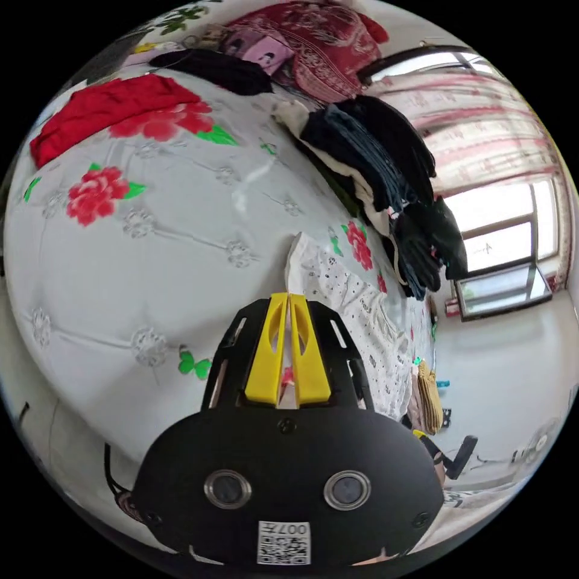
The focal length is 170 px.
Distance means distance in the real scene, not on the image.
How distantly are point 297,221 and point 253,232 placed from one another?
0.116m

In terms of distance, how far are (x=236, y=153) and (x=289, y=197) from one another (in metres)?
0.142

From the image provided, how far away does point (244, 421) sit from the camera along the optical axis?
1.84 inches

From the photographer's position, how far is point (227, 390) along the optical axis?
0.200ft

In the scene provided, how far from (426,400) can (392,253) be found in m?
0.788

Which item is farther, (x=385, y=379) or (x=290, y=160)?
(x=385, y=379)

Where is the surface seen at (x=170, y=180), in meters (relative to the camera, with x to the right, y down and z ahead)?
(-0.167, -0.158, 0.168)

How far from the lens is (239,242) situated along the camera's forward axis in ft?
0.754

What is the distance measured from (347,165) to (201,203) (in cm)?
45.5

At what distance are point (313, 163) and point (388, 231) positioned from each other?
0.472m

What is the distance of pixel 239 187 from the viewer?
0.802ft

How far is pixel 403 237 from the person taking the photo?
2.218ft

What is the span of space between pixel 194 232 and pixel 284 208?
0.184 metres

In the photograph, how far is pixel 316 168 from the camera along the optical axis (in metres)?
0.445

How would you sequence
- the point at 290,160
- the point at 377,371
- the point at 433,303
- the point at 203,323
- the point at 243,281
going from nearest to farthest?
the point at 203,323 → the point at 243,281 → the point at 290,160 → the point at 377,371 → the point at 433,303

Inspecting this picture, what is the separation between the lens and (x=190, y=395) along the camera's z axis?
0.146 meters

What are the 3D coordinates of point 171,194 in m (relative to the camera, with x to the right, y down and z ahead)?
(-0.159, -0.133, 0.169)

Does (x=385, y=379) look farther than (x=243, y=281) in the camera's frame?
Yes

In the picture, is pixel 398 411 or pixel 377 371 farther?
pixel 398 411

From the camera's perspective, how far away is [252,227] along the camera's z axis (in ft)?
0.819

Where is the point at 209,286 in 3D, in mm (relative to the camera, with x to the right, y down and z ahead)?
(-99, -11, 191)

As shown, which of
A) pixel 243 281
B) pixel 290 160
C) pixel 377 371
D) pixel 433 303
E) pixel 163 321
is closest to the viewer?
pixel 163 321

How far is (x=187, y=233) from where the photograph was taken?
0.181 m
